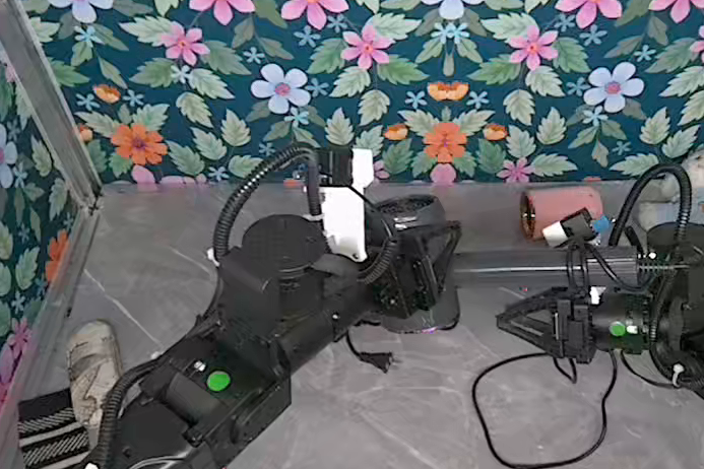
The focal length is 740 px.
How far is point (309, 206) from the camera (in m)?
0.58
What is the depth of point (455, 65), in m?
1.09
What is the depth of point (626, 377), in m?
1.01
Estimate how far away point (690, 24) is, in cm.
103.7
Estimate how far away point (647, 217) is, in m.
1.14
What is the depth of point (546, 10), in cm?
101.8
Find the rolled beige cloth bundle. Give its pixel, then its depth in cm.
(92, 351), 99.1 cm
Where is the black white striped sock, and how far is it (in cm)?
(39, 428), 95.0 cm
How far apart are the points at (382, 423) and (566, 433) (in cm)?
23.7
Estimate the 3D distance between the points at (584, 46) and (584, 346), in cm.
52.0
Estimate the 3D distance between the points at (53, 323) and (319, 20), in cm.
59.2
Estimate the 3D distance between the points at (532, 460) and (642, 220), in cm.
42.8
